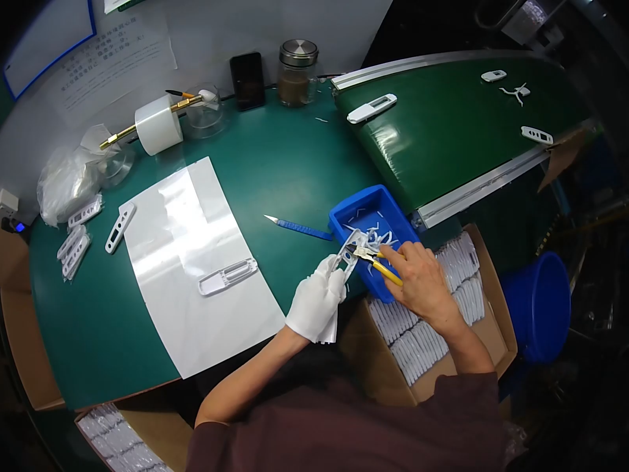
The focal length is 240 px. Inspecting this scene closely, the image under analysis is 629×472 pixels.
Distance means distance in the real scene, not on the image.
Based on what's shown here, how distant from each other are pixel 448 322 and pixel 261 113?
615 millimetres

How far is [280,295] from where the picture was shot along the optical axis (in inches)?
17.17

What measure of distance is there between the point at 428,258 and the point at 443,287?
0.160 feet

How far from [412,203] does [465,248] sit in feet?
1.01

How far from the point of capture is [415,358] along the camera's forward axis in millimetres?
486

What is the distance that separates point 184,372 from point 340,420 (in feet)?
1.02

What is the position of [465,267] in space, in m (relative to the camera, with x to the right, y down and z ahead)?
(0.424, 0.085, 0.578)

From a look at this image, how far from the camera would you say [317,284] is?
32.4 centimetres

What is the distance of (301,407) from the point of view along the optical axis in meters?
0.27

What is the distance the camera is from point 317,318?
1.012 feet

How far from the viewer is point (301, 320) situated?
308mm

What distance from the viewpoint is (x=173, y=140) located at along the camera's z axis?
1.388 ft

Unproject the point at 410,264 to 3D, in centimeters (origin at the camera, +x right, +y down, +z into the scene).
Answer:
(13.6, 4.0, 32.2)

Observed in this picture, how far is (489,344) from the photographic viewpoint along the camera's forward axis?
544 millimetres

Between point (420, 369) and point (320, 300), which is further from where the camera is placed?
point (420, 369)

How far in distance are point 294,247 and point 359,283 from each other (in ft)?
0.48

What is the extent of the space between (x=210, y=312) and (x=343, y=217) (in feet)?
1.02

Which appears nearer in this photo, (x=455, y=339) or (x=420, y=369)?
(x=455, y=339)

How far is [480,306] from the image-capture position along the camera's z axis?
55.6cm

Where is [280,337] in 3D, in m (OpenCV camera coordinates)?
(-0.048, 0.139, 0.310)
